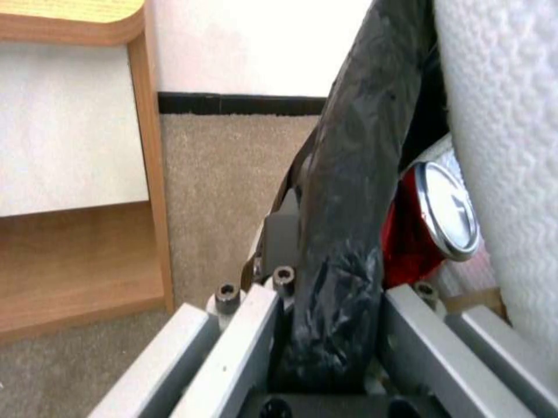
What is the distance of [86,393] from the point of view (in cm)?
47.1

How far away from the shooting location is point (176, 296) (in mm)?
612

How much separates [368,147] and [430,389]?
5.1 cm

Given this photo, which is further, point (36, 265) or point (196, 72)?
point (196, 72)

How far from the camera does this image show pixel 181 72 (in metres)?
0.680

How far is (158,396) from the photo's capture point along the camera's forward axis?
62mm

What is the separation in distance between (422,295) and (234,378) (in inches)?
2.66

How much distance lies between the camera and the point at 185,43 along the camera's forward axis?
63.2cm

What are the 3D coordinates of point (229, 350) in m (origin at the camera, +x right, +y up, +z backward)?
(-0.012, -0.026, -0.069)

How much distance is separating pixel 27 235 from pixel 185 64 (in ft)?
1.324

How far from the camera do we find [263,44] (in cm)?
67.3

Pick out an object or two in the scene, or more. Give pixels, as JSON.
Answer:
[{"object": "slipper", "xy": [505, 146]}, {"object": "red can", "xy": [433, 223]}]

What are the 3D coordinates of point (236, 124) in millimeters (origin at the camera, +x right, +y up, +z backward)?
(-112, 171, -768)

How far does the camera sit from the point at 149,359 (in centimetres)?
6.8

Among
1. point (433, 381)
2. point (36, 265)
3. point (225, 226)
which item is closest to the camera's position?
point (433, 381)

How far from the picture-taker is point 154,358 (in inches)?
2.69

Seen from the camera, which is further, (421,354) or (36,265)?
(36,265)

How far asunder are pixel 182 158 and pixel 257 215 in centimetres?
21.7
